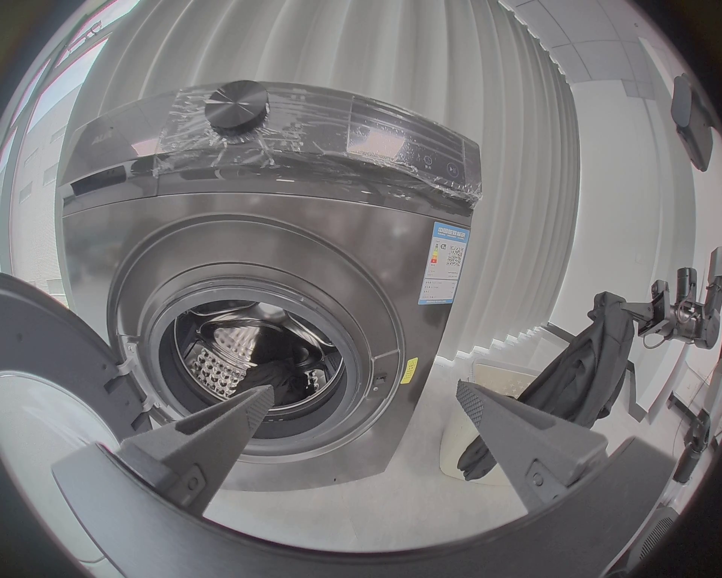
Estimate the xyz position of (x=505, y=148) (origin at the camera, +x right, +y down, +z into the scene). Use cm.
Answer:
(70.9, -68.8, 68.5)

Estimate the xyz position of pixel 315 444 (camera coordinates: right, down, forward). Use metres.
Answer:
(-0.089, 0.312, 0.323)

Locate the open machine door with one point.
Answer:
(52, 406)

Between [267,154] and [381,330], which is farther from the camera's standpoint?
[381,330]

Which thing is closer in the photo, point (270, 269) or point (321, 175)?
point (321, 175)

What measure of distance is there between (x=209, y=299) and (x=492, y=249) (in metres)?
1.200

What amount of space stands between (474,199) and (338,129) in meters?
0.184

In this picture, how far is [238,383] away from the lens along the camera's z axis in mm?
456

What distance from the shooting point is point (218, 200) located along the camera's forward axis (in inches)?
5.90

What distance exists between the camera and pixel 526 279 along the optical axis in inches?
44.14

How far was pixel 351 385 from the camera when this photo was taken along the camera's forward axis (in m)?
0.285

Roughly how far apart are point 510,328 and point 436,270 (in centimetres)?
150.2

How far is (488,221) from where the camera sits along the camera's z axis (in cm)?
81.4

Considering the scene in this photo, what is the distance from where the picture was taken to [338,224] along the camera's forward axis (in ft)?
0.634

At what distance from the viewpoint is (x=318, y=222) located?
0.615ft

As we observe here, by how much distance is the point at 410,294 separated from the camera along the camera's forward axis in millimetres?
250

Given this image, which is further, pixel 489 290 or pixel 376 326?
pixel 489 290

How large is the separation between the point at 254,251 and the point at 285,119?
13.3 cm

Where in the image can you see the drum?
(278, 372)
